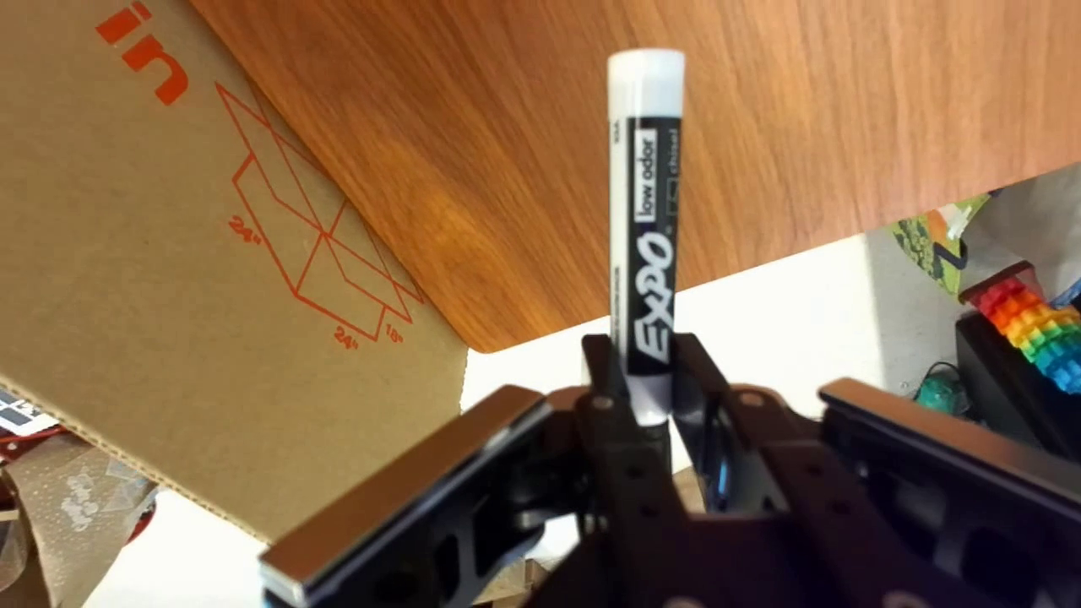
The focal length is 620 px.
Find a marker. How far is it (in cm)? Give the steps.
Position in the image: (643, 68)
Endpoints: (646, 49), (646, 426)
Size in the image = 426 - 49 = 377 px
True size ≈ 9.6 cm
Distance from the camera = focal length × true size / size in the image = 620 × 9.6 / 377 = 15.8 cm
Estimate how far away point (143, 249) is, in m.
0.20
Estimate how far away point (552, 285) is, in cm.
35.6
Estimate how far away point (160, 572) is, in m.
2.03
